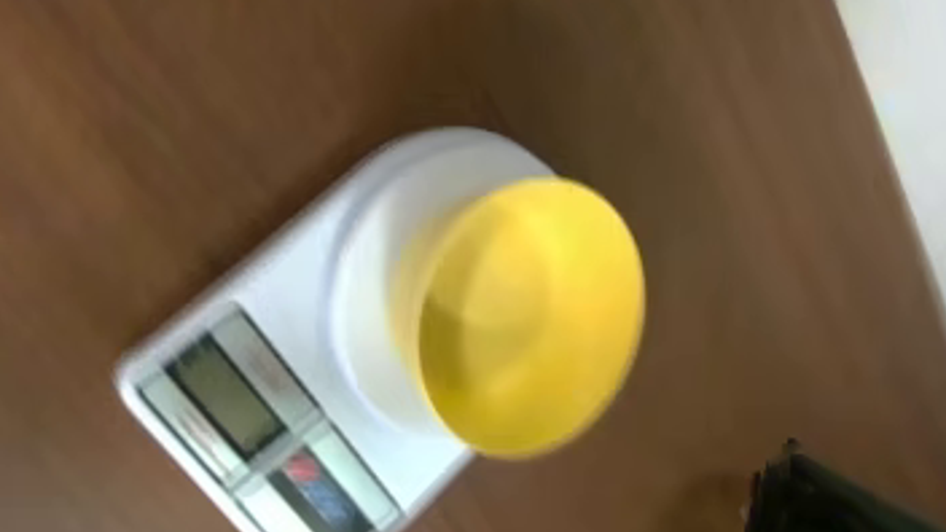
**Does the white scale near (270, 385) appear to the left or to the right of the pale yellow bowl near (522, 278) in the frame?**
left

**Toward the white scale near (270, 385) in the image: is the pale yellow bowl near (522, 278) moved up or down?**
down

